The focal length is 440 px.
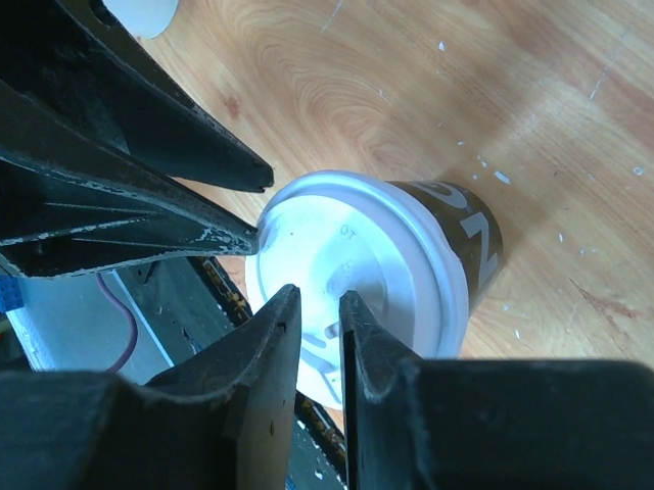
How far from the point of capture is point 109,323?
0.535 metres

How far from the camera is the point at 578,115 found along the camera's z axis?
0.181 metres

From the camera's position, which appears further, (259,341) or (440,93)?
(440,93)

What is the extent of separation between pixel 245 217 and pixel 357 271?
206 mm

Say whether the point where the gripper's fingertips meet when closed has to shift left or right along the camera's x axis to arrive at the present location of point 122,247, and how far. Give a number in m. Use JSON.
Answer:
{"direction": "left", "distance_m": 0.072}

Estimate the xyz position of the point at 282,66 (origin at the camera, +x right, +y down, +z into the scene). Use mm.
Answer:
(-28, -113, 278)

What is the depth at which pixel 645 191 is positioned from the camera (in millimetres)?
172

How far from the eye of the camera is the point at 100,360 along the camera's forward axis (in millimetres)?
582

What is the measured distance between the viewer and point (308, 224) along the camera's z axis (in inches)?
5.95

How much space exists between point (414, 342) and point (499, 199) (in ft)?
0.355

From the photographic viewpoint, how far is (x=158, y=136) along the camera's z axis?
160 millimetres

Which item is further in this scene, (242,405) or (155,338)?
(155,338)

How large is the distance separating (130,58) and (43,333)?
28.94 inches

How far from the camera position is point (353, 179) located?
0.147 metres

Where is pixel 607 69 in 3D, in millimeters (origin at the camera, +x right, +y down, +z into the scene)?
(112, -70, 171)

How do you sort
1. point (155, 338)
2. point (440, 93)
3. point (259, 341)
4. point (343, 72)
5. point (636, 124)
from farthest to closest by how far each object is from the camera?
1. point (155, 338)
2. point (343, 72)
3. point (440, 93)
4. point (636, 124)
5. point (259, 341)

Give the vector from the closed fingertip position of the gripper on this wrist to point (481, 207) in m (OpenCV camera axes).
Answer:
(0.076, -0.035, 0.058)

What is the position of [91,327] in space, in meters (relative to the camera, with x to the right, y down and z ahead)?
(-0.308, 0.108, 0.578)

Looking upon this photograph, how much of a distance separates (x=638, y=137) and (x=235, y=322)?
31.2 centimetres

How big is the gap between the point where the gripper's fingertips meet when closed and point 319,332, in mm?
16

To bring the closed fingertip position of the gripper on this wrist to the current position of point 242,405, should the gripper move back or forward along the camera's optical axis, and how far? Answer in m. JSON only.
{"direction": "back", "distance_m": 0.081}

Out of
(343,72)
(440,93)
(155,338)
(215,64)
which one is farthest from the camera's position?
(155,338)

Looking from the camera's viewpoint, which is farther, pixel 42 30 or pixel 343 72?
pixel 343 72

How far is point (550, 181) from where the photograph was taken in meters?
0.194

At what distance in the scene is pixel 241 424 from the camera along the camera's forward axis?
6.8cm

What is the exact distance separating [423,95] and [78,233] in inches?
6.65
